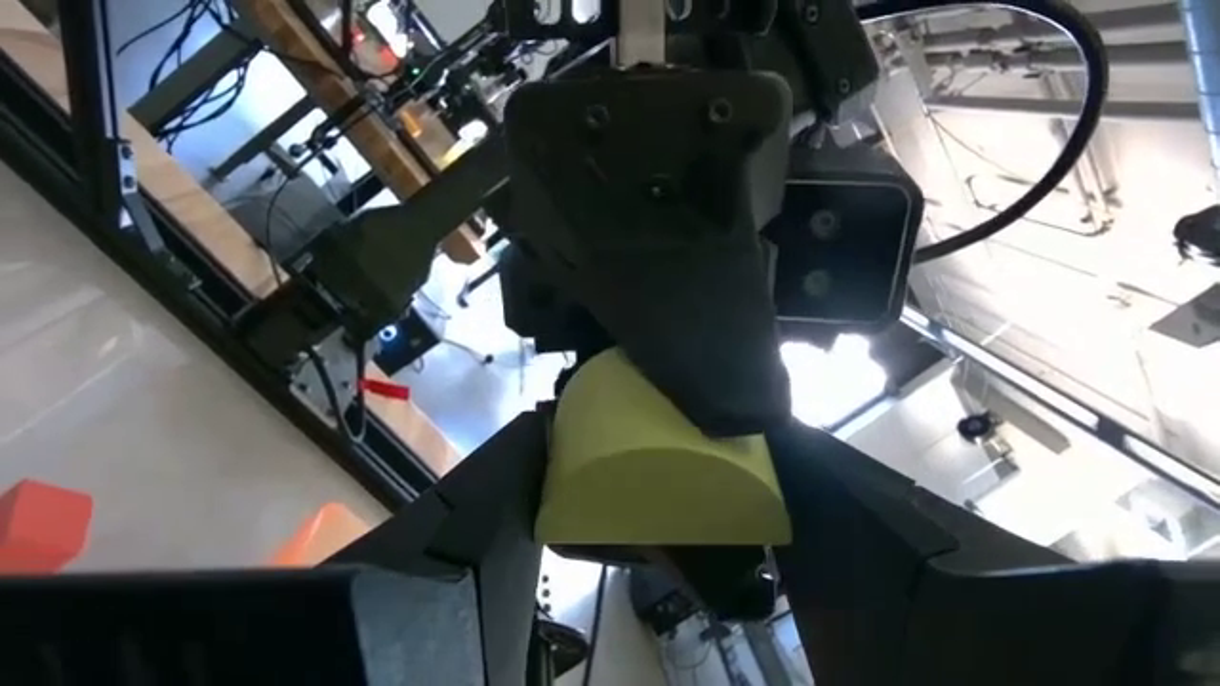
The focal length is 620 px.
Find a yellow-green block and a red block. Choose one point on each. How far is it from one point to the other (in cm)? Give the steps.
Yellow-green block: pixel (654, 484), depth ~ 8.8 cm
Red block: pixel (44, 511), depth ~ 26.2 cm
Difference across the image ~ 25.2 cm
Depth difference = 26.2 - 8.8 = 17.4 cm
Distance = sqrt(difference across the image**2 + depth difference**2) = sqrt(25.2**2 + 17.4**2) = 30.6 cm
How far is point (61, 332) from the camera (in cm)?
35.5
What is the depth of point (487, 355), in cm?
369.9
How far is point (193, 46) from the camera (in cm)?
129.7
